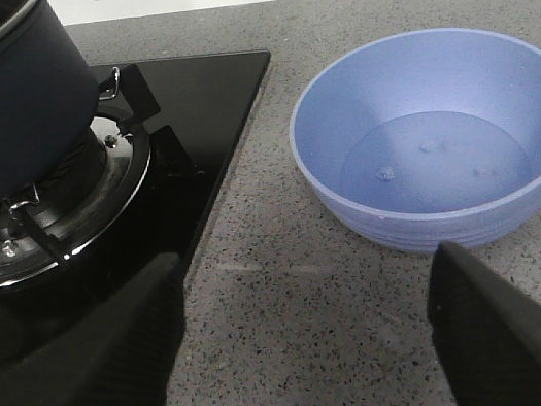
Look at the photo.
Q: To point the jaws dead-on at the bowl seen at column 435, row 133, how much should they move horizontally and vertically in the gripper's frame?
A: 3.4 in to the right; 1.4 in down
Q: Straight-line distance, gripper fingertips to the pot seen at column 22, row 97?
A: 9.8 in
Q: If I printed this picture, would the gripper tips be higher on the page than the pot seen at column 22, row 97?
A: no
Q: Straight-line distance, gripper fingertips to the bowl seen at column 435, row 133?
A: 9.1 in
